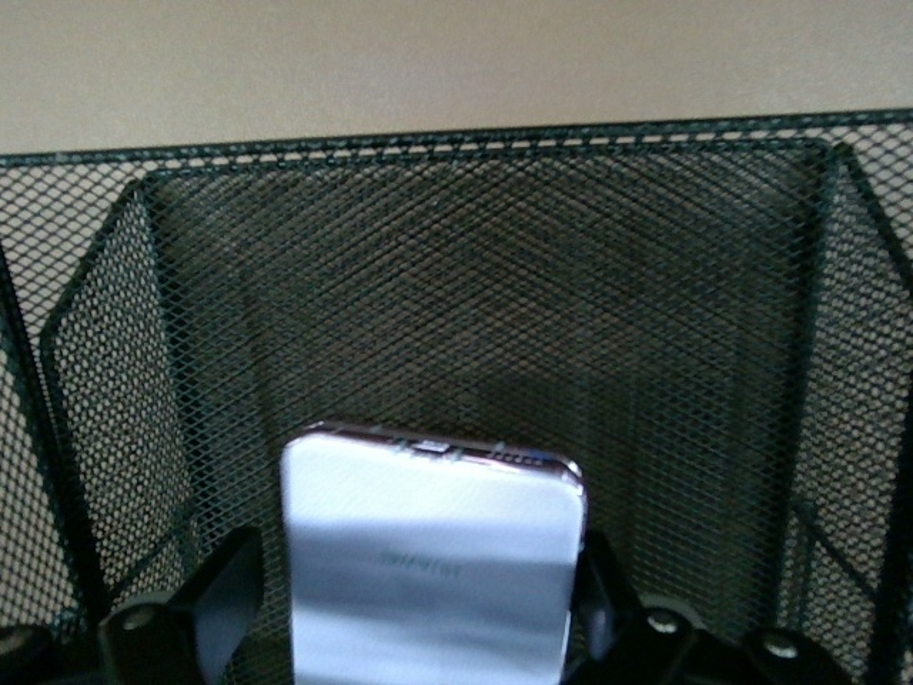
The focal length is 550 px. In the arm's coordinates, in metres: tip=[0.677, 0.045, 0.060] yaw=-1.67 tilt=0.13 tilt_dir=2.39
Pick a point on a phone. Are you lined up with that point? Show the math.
Phone: at (428, 564)
Where the gripper would land: (423, 545)
Offset right in the image ≈ 0.006 m
Offset up in the image ≈ 0.014 m (measured parallel to the ground, though from here the point appears below the landing spot)
Image right, in the arm's axes = (cos(yaw), sin(yaw)) = (cos(-1.67), sin(-1.67)) = (-0.099, -0.995)
Image up, in the arm's axes = (-sin(yaw), cos(yaw)) = (0.995, -0.099)
Move = offset right × image right + offset up × image up = 0.006 × (-0.099, -0.995) + 0.014 × (0.995, -0.099) = (0.013, -0.007) m
New position = tip + move = (0.677, 0.045) + (0.013, -0.007) = (0.690, 0.038) m
Distance to move = √(0.013² + (-0.007)²) = 0.015 m
Lined up (within 0.02 m)? 0.015 < 0.02, so yes
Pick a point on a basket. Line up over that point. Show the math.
Basket: at (471, 257)
Where the gripper would land: (423, 545)
Offset right in the image ≈ 0.012 m
Offset up in the image ≈ 0.081 m
Image right, in the arm's axes = (cos(yaw), sin(yaw)) = (cos(-1.67), sin(-1.67)) = (-0.099, -0.995)
Image up, in the arm's axes = (-sin(yaw), cos(yaw)) = (0.995, -0.099)
Move = offset right × image right + offset up × image up = 0.012 × (-0.099, -0.995) + 0.081 × (0.995, -0.099) = (0.079, -0.020) m
New position = tip + move = (0.677, 0.045) + (0.079, -0.020) = (0.756, 0.025) m
Distance to move = √(0.079² + (-0.020)²) = 0.081 m
Lined up already (within 0.02 m)? 0.081 ≥ 0.02, so no
